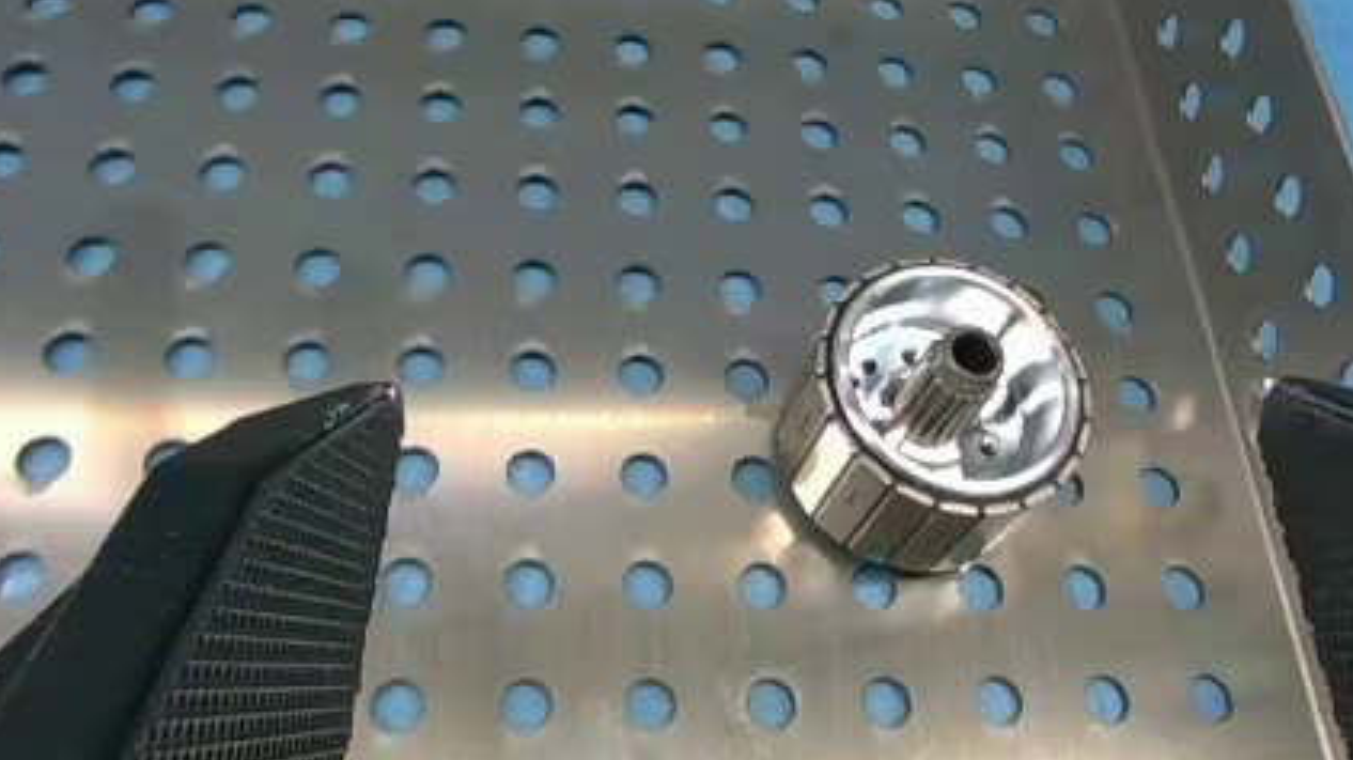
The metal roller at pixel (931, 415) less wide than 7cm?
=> Yes
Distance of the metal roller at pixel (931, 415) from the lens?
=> 7.1in
